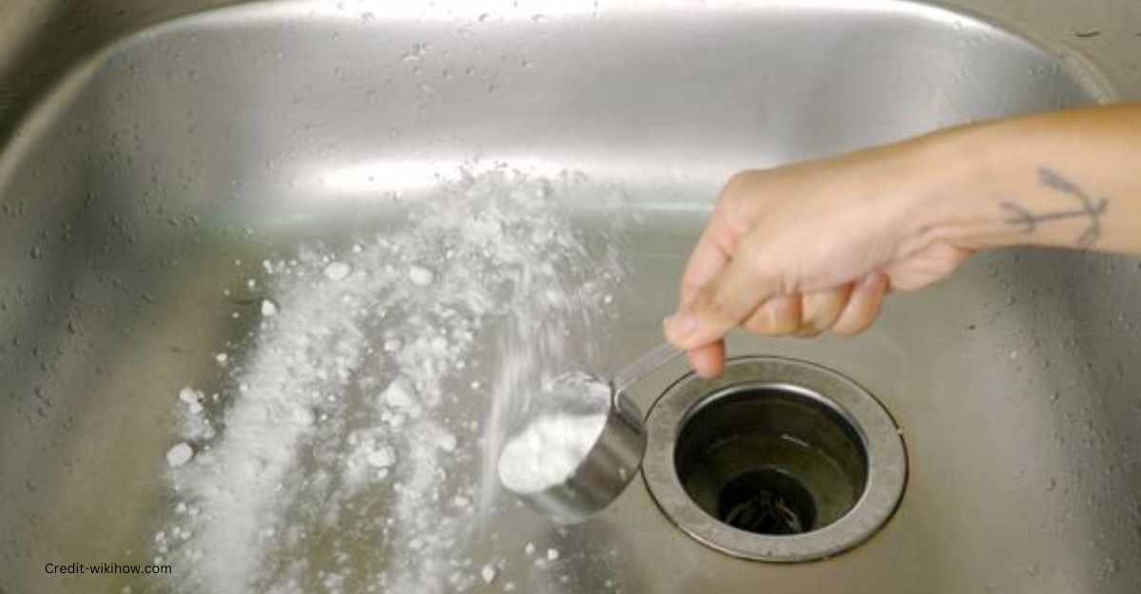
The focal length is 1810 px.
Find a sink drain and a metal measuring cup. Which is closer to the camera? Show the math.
Sink drain: pixel (775, 460), depth ≈ 81.2 cm
Metal measuring cup: pixel (605, 450), depth ≈ 72.9 cm
Depths: 72.9 < 81.2
Closer: metal measuring cup
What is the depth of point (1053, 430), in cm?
77.6
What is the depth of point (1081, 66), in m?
0.776
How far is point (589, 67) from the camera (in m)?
0.853
